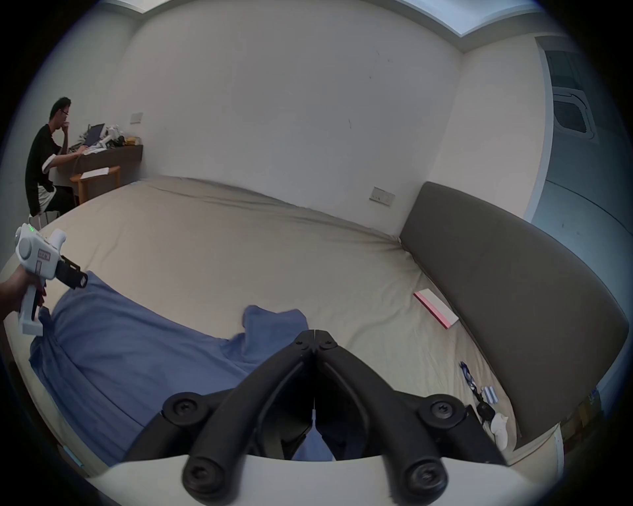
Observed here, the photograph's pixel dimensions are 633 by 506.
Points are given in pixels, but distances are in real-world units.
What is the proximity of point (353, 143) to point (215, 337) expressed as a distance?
1.26 m

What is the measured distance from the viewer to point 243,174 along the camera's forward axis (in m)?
1.16

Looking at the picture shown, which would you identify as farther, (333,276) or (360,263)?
(360,263)

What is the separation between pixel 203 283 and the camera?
432 millimetres

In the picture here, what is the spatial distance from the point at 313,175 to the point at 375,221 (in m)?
0.56

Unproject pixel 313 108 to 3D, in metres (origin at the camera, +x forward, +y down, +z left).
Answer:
(0.963, -0.923, 0.024)

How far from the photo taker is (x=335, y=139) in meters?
1.07

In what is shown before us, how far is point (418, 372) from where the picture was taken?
379 mm

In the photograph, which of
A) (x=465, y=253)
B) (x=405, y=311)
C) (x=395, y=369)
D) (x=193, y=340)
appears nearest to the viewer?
(x=193, y=340)

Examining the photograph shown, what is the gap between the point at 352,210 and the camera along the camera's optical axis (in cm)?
130.4

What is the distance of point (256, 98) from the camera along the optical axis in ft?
2.97

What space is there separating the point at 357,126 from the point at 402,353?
124.9cm

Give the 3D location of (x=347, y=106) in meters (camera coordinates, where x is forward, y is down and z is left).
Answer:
(0.956, -0.946, -0.200)

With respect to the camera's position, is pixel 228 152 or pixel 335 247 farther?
pixel 228 152

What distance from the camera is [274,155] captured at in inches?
43.65

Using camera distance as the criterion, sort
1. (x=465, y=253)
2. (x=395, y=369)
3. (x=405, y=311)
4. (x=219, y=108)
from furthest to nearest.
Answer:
(x=219, y=108) > (x=465, y=253) > (x=405, y=311) > (x=395, y=369)

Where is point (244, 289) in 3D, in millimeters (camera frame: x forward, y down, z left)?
(468, 96, 191)

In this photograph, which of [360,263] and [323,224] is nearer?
[360,263]

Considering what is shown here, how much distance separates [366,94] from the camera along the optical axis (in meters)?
0.91

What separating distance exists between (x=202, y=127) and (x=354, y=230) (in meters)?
1.30

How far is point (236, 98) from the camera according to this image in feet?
2.93

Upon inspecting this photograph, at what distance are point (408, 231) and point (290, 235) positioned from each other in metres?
0.88

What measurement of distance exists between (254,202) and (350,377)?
3.734ft
